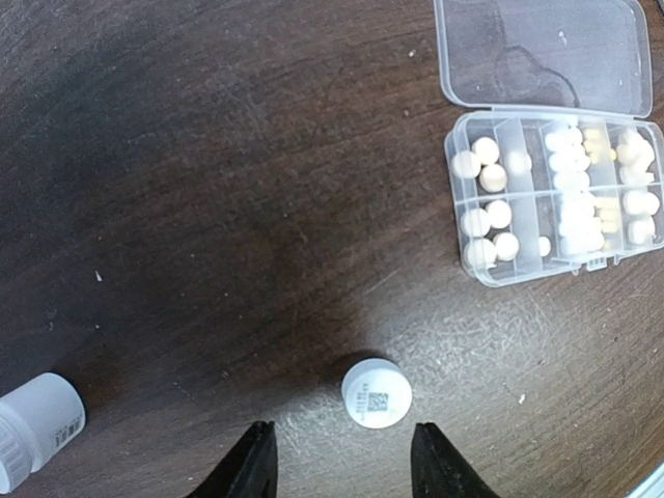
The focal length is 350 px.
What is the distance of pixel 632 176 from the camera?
135 millimetres

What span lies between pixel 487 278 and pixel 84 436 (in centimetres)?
19.4

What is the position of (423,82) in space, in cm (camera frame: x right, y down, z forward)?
(3.4, -7.3, 12.8)

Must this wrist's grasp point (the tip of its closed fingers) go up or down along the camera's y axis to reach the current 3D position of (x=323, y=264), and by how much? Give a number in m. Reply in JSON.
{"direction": "up", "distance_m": 0.051}

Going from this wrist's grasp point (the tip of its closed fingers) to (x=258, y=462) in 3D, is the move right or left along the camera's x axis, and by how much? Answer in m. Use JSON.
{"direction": "left", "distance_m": 0.022}

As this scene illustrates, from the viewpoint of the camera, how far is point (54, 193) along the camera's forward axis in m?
0.117

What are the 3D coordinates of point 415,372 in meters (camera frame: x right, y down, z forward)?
(0.030, 0.046, 0.134)

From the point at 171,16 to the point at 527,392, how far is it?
0.779ft

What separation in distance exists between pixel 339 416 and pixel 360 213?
82mm

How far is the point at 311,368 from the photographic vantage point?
131mm

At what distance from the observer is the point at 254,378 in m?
0.129

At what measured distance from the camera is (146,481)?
0.418 feet

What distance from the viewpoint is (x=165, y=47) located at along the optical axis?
0.118m

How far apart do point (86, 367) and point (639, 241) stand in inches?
10.93

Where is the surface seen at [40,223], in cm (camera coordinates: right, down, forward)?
(-13.6, -1.6, 11.7)

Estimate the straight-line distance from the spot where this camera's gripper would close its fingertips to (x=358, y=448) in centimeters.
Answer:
5.0

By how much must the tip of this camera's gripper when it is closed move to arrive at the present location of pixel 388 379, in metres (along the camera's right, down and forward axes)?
(0.016, -0.009, 0.030)

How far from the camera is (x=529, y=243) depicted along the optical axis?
4.84 inches

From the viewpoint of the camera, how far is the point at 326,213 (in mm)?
128

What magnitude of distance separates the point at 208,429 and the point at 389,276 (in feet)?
0.325

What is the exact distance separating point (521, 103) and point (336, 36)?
8.6 cm

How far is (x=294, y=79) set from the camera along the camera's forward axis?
124 millimetres
